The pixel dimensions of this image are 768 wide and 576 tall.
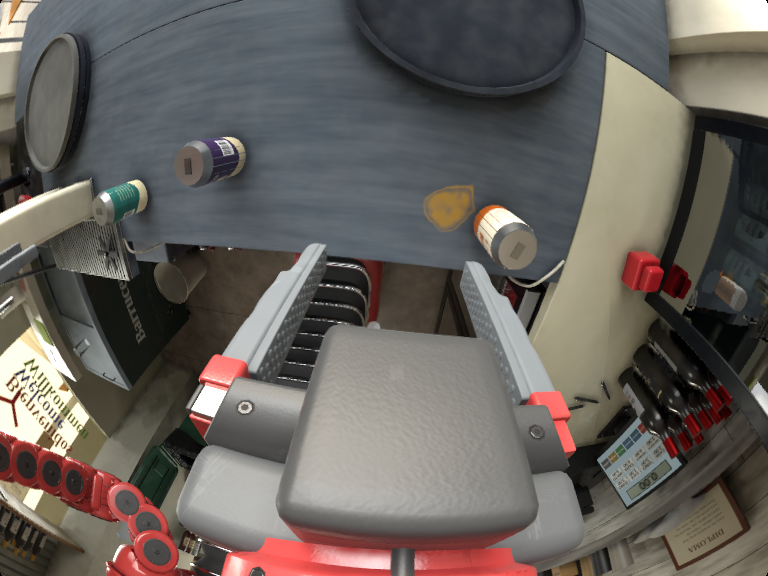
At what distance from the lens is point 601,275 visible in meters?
0.462

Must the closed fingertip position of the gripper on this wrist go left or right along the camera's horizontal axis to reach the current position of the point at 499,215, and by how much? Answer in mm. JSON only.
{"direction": "right", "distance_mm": 151}

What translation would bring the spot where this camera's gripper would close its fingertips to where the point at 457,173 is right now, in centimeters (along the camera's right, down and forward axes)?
(10.3, -15.8, 23.0)

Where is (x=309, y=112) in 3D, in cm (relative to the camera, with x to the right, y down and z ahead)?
(-11.0, -25.8, 36.1)

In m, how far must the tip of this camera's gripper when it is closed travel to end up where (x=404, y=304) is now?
1.534

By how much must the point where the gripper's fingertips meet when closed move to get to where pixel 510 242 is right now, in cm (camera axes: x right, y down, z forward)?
(14.9, -4.2, 16.0)

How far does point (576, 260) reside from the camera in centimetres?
45.2

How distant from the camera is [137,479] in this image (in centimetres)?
116.6

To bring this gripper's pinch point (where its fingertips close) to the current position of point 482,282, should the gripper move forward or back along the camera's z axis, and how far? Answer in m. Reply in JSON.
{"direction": "back", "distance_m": 0.026}

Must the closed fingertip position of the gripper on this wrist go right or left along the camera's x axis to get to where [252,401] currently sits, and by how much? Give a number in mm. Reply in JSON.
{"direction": "left", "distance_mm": 36}

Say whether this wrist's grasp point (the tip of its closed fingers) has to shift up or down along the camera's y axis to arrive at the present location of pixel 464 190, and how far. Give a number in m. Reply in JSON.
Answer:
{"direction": "up", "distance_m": 0.135}

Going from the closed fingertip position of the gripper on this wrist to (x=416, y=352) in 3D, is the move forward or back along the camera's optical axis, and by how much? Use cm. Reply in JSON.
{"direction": "back", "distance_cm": 12.2}

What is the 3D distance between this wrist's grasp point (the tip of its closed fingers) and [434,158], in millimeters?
291

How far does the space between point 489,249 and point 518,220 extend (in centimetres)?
5.5

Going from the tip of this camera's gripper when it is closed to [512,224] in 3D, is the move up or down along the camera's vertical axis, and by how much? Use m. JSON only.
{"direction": "up", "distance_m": 0.065}

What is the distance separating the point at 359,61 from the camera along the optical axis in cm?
32.1

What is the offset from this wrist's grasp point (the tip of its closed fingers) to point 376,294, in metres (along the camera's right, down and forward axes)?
(-0.043, 0.045, 1.240)

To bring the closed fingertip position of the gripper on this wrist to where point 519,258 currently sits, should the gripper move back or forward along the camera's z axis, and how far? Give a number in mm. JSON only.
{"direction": "forward", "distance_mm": 169}

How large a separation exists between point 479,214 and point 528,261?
114 millimetres
